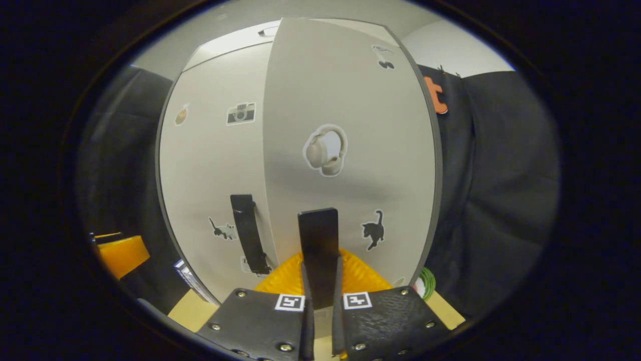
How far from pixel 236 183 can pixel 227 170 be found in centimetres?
1.5

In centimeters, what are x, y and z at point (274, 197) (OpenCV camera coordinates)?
(-3.6, 1.1, 11.5)

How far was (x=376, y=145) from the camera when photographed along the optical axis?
0.122 m

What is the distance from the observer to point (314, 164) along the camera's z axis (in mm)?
116

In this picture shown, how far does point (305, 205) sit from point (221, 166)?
0.264 feet

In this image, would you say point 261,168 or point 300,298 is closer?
point 300,298

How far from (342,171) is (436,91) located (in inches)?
21.15

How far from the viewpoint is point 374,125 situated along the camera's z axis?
11.8cm

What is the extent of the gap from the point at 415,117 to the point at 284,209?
153 millimetres

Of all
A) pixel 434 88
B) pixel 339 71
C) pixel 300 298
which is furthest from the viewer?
pixel 434 88

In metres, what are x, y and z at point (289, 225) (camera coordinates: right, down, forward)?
(-0.025, 0.037, 0.120)

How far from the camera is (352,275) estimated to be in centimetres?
9.2

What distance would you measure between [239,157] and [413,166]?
15.4 cm

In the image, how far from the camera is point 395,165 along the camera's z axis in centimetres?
12.8

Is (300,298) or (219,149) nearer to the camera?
(300,298)

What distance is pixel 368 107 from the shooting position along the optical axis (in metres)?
0.115

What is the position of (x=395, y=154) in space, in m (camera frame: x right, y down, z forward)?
(0.065, -0.030, 0.126)

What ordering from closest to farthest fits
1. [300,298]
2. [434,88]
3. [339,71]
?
1. [300,298]
2. [339,71]
3. [434,88]

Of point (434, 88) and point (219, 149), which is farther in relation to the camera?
point (434, 88)

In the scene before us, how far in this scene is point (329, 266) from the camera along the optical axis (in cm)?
10.9

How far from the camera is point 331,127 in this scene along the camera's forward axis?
0.372 feet

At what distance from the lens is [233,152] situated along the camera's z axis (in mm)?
112

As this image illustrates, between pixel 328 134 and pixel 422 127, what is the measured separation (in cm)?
9.8
